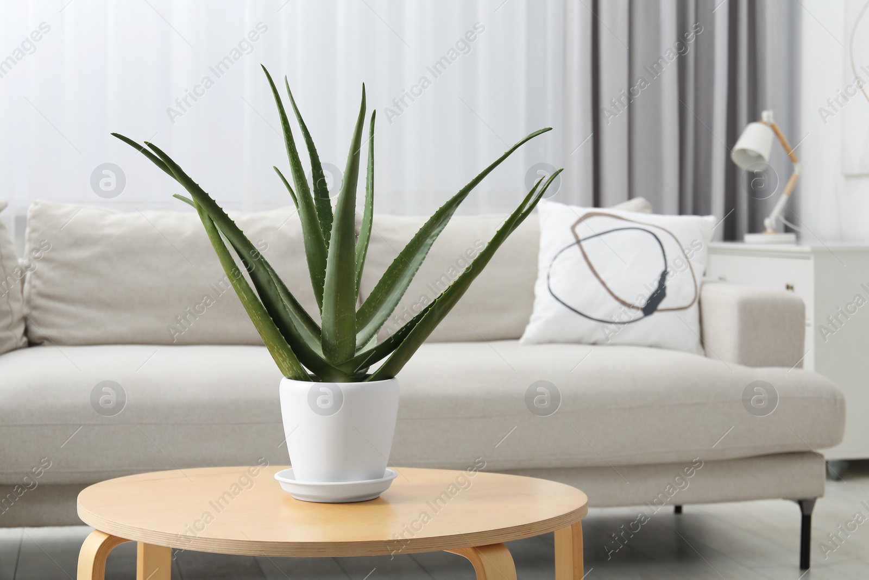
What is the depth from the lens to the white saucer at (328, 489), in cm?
334.9
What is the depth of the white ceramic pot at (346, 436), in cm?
334.3
